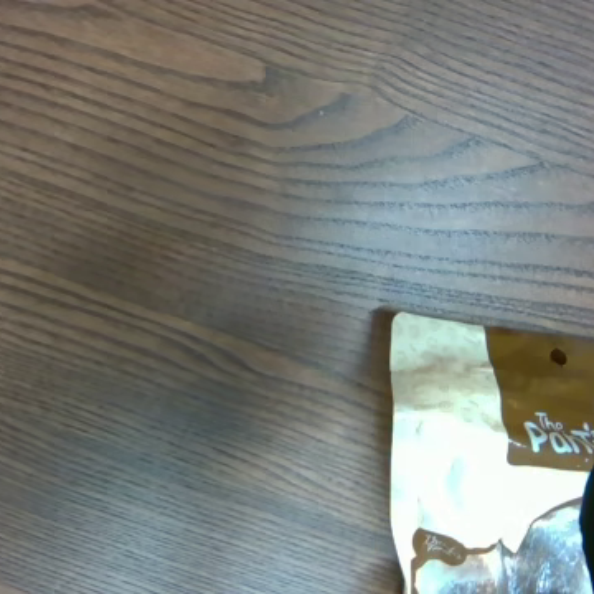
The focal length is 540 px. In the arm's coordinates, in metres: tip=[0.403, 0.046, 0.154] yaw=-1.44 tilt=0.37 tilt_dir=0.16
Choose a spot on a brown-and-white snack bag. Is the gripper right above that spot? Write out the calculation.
Brown-and-white snack bag: pixel (520, 403)
Going straight down, the gripper lands at: (269, 338)
Error right in the picture ≈ 0.115 m
Error up in the picture ≈ -0.025 m
Picture right, in the arm's axes = (cos(yaw), sin(yaw)) = (cos(-1.44), sin(-1.44)) = (0.130, -0.991)
Picture up, in the arm's axes = (-sin(yaw), cos(yaw)) = (0.991, 0.130)
Move = error right · picture right + error up · picture up = 0.115 · (0.130, -0.991) + (-0.025) · (0.991, 0.130) = (-0.010, -0.117) m
New position = tip + move = (0.403, 0.046) + (-0.010, -0.117) = (0.393, -0.071) m
Distance to move = √((-0.010)² + (-0.117)²) = 0.117 m
Lined up (within 0.02 m)? 0.117 ≥ 0.02, so no
